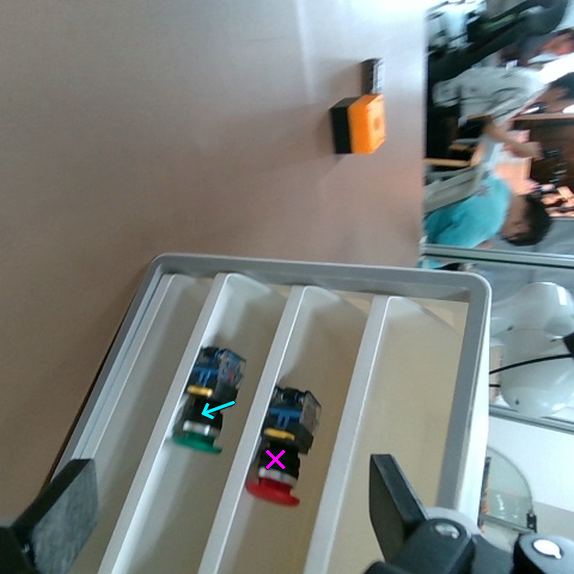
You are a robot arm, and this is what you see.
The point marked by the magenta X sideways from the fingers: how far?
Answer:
Something like 2 centimetres to the right.
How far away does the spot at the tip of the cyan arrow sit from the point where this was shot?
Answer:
Maybe 35 centimetres.
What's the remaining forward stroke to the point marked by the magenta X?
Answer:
Estimated 15 centimetres.
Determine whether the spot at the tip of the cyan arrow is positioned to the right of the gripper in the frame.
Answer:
No
